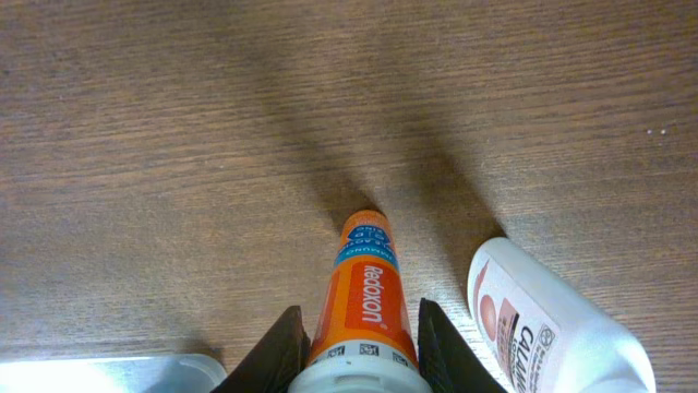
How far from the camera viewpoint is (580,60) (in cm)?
17.7

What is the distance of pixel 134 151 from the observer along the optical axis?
0.636 feet

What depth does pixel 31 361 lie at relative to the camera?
225 mm

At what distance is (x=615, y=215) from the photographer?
0.19 m

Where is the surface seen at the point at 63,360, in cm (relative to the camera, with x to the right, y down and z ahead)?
(-18.0, 10.5, 22.3)

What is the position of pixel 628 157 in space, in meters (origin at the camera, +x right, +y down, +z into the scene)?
(0.151, -0.020, 0.186)

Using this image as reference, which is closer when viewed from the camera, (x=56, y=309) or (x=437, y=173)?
(x=437, y=173)

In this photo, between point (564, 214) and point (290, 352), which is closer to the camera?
point (290, 352)

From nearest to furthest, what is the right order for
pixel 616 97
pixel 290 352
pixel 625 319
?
pixel 290 352 < pixel 616 97 < pixel 625 319

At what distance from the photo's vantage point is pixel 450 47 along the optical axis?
0.584 ft

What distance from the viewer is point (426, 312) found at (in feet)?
0.29

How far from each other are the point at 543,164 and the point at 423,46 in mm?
89

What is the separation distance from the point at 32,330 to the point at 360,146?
0.768ft

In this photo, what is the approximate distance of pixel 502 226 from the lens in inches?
7.73

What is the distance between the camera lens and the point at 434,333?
0.08 meters

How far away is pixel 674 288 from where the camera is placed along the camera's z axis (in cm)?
20.2

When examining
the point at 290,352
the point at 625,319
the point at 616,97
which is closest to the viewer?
the point at 290,352

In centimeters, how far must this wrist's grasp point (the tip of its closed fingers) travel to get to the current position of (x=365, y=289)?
1.1

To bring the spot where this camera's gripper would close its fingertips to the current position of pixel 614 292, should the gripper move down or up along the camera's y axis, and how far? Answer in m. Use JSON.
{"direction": "down", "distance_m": 0.021}

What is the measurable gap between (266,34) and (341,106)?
0.172 ft

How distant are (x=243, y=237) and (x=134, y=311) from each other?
0.281 ft

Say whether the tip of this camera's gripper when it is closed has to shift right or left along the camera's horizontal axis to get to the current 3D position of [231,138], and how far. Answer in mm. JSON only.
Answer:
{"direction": "left", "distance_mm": 61}

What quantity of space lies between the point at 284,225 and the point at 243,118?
62 millimetres

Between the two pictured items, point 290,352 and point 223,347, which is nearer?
point 290,352

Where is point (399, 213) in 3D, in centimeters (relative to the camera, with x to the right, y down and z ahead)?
(3.0, 1.0, 19.7)

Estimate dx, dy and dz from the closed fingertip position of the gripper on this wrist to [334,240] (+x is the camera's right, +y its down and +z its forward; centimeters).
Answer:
(-0.6, -0.9, 10.6)

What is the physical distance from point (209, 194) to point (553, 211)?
190 millimetres
